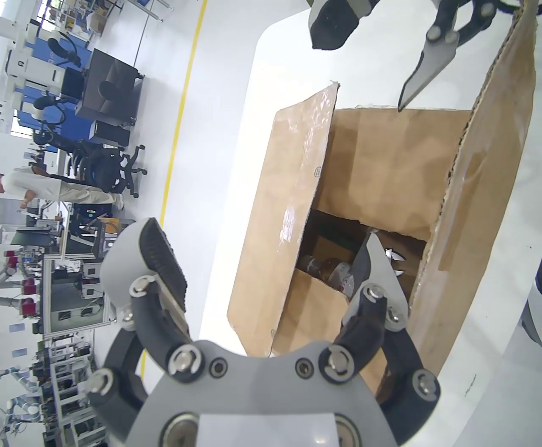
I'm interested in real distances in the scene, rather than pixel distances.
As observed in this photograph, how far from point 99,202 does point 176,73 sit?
1999 mm

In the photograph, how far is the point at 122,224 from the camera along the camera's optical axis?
2.423m

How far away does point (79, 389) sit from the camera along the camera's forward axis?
3084mm

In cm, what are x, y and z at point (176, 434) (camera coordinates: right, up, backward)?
(-2.3, -5.4, -4.8)

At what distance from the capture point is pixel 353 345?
0.067m

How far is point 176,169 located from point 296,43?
1822mm

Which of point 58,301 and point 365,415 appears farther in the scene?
point 58,301

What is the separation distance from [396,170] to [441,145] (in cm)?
3.9

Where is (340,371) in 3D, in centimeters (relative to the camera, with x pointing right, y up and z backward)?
(2.2, -4.2, -5.6)

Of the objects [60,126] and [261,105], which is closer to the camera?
[261,105]

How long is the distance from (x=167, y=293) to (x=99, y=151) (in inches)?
117.21

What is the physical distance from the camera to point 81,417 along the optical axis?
2909 mm

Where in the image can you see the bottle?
(334, 271)

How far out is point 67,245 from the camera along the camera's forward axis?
2.299 meters

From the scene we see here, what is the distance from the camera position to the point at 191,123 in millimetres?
1886

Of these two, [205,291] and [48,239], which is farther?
[48,239]

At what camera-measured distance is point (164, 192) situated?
6.974ft

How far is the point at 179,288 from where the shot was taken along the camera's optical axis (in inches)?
4.01
